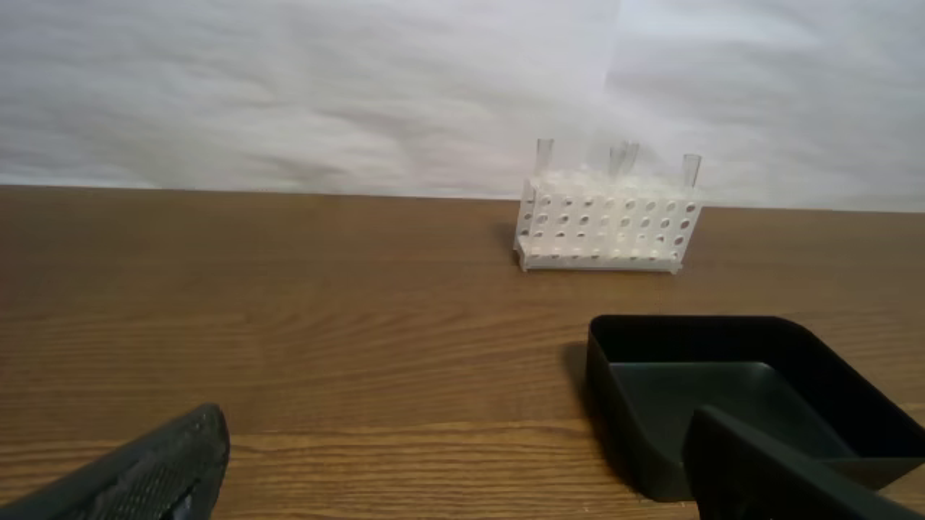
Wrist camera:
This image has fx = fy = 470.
To blur out the pale plastic rack near (x=609, y=218) for privacy, which half of the image should I blur, right or left?
Right.
Splitting the image down the middle, would the left piece hold less or more of the black tray near (x=749, y=366) than the right piece?
Less.
